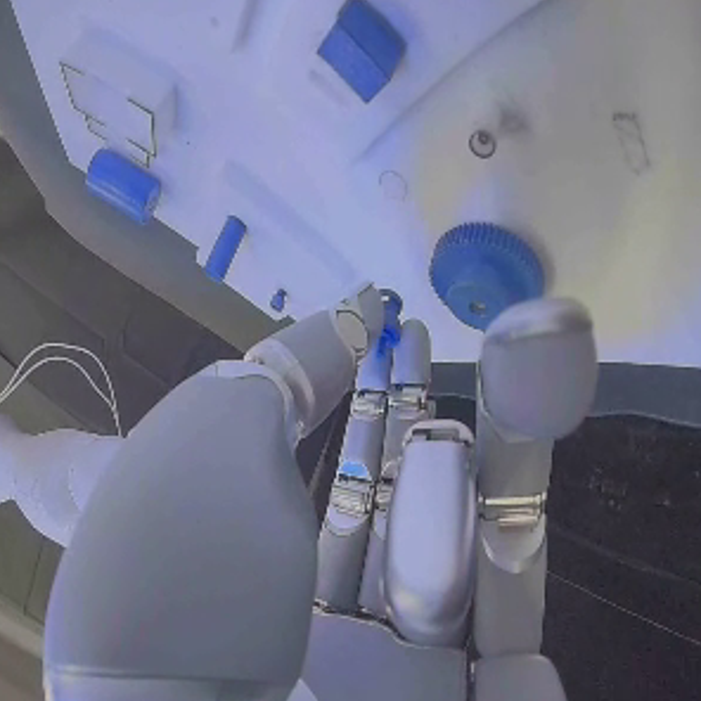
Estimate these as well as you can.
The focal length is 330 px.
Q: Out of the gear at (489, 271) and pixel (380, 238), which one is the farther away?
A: Pixel (380, 238)
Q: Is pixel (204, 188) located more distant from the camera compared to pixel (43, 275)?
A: No
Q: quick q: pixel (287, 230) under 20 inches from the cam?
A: Yes
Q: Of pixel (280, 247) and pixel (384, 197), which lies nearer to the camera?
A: Pixel (384, 197)
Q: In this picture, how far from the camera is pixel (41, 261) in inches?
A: About 35.4 inches
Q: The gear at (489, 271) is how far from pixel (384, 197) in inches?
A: About 2.3 inches
